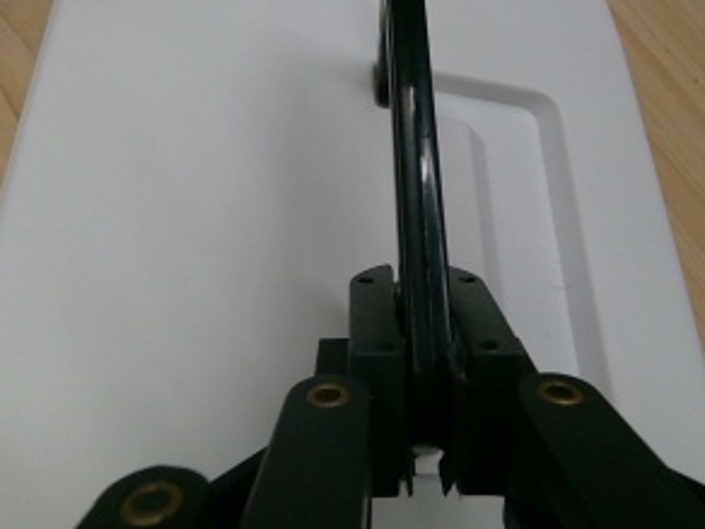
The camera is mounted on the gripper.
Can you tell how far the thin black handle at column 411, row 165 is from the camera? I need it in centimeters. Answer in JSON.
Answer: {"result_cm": 8.8}
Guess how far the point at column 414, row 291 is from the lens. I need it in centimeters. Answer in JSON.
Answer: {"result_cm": 8.5}
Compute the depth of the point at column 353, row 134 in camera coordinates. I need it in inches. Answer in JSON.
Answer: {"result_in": 6.9}
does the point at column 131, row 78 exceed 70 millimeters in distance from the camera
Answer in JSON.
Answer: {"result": true}
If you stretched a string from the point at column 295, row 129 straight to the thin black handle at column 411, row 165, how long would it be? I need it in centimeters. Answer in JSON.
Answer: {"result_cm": 9.1}
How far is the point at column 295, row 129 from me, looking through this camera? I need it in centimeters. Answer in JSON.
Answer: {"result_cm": 17.1}
